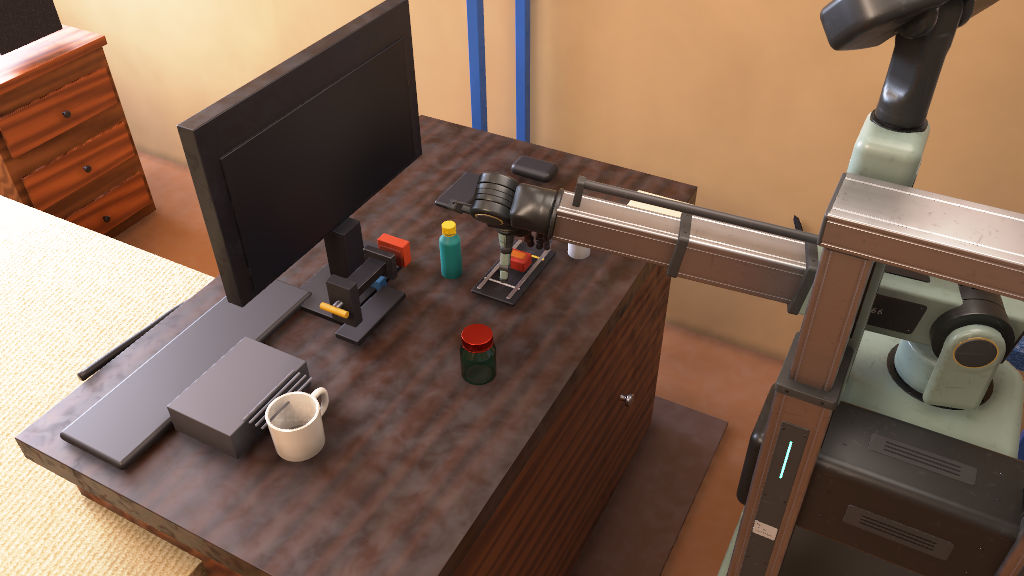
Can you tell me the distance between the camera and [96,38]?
2.745 meters

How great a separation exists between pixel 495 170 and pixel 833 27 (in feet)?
3.336

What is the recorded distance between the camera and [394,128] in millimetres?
1601

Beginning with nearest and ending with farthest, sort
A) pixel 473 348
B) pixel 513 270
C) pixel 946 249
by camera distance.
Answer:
pixel 946 249 → pixel 473 348 → pixel 513 270

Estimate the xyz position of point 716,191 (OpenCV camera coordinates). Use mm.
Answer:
(551, -260, 2315)

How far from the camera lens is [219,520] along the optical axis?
122.9cm

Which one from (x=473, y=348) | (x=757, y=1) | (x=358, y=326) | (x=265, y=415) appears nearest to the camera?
(x=265, y=415)

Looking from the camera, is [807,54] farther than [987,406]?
Yes

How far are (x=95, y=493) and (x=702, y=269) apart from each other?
39.17 inches

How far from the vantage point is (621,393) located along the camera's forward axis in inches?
75.14

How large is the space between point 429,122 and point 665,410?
3.301 feet

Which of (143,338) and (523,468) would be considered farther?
(143,338)

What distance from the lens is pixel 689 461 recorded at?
2.235 m

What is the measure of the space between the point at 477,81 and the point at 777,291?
1.061 metres

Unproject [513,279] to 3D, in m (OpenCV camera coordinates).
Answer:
(0.003, -0.016, 1.620)

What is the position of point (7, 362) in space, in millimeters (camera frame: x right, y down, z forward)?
(-1021, 151, 1740)

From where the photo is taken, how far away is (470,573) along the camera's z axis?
1341 mm

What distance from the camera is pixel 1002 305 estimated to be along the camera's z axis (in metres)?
1.268

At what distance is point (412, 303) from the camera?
159.1 centimetres

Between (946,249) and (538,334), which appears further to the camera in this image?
(538,334)

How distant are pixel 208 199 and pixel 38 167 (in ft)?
5.957

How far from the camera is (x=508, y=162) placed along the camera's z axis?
1.968 metres

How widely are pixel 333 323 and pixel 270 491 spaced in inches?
14.58
